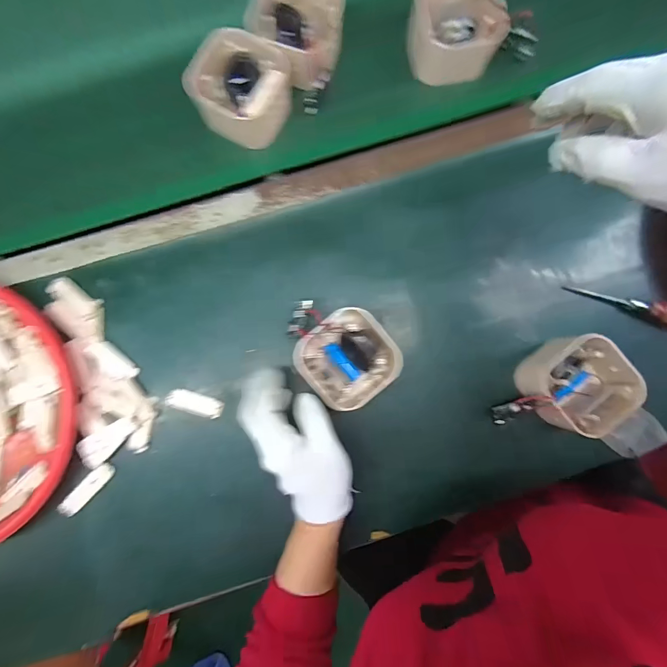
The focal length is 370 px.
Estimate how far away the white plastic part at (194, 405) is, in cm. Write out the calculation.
Opposite edges: (166, 396), (222, 411)
True size ≈ 6.6 cm
Size in the image = √((222 - 166)² + (411 - 396)²) = 58 px
Distance from the camera = focal length × true size / size in the image = 370 × 6.6 / 58 = 42.1 cm
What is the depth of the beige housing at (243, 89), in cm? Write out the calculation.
Opposite edges: (192, 57), (289, 116)
True size ≈ 12.6 cm
Size in the image = √((289 - 192)² + (116 - 57)²) = 114 px
Distance from the camera = focal length × true size / size in the image = 370 × 12.6 / 114 = 40.9 cm
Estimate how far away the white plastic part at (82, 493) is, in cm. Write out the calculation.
Opposite edges: (111, 464), (62, 515)
True size ≈ 7.7 cm
Size in the image = √((111 - 62)² + (515 - 464)²) = 71 px
Distance from the camera = focal length × true size / size in the image = 370 × 7.7 / 71 = 40.1 cm
